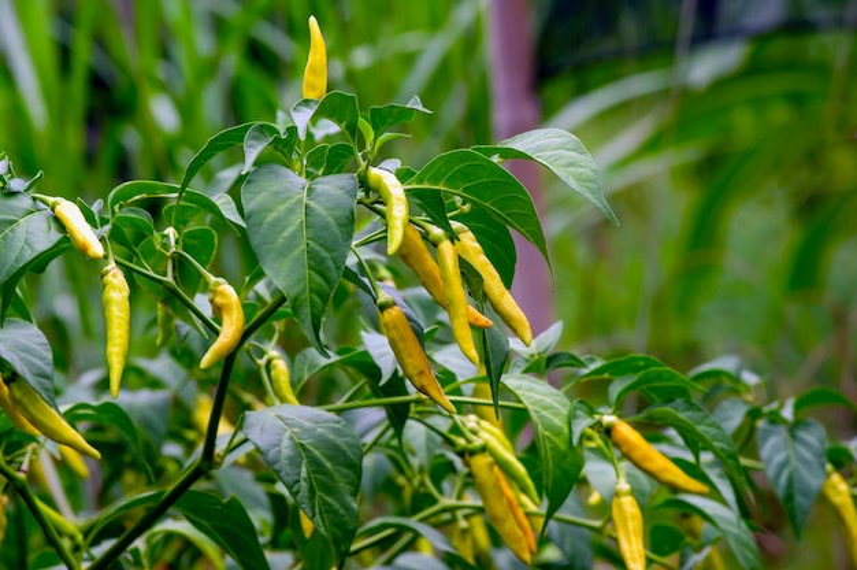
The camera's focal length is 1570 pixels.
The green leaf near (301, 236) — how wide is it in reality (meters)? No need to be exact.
Close to 0.04 meters.
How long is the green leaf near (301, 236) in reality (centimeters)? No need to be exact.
Maybe 7 centimeters.
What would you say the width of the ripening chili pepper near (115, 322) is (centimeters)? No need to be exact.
Approximately 1 centimeter.
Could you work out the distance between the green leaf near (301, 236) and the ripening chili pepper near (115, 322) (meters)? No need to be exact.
They're about 0.10 meters apart.
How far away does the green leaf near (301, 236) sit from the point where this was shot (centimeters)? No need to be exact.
58 centimeters, roughly.
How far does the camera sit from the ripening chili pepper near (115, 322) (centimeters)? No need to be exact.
Its depth is about 62 centimeters.
